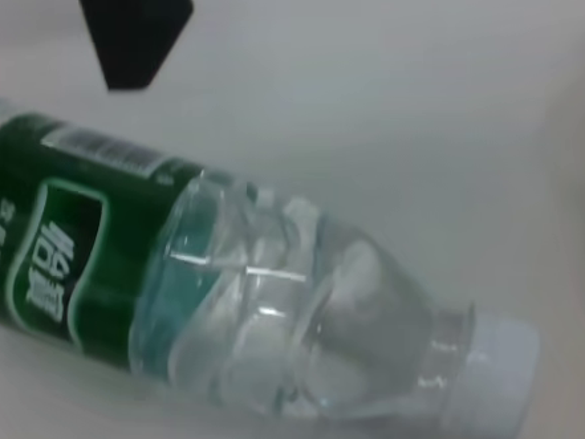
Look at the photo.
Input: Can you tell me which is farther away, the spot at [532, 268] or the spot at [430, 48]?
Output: spot at [430, 48]
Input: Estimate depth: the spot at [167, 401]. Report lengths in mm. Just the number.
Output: 231
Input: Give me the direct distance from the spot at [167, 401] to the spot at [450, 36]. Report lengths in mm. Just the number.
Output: 187
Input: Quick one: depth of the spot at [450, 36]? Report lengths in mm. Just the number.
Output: 327
